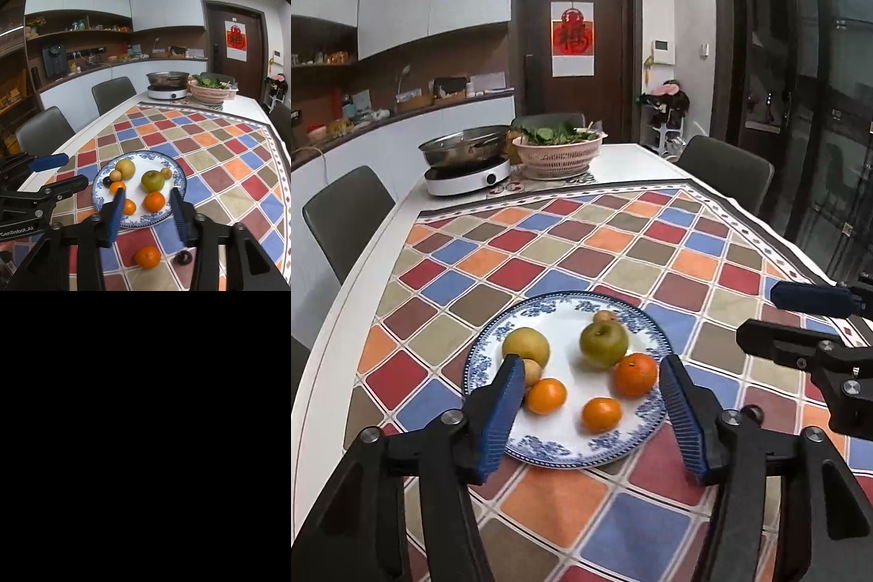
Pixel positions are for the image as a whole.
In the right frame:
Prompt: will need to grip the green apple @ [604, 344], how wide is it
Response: Roughly 2 inches.

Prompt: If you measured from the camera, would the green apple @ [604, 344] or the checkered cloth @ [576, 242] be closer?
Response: The green apple.

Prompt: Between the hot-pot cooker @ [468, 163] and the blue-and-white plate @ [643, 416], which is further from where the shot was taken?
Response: The hot-pot cooker.

